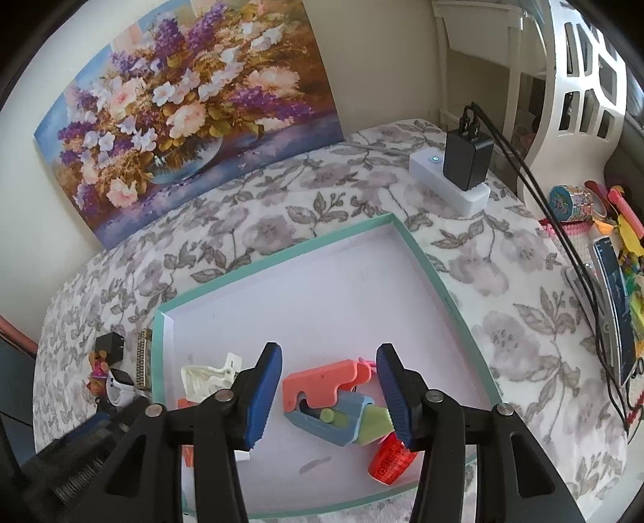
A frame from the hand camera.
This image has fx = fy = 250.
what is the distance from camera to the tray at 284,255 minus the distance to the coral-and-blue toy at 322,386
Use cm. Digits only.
8.6
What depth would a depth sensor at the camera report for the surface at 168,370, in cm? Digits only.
22.4
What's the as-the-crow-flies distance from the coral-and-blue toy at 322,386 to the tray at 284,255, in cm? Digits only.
13.7
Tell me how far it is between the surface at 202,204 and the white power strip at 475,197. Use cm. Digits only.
42.3
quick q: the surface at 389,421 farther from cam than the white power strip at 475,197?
No
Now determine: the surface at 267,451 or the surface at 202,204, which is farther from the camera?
surface at 202,204
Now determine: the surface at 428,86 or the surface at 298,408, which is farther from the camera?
surface at 428,86
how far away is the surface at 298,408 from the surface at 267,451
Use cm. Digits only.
5.9
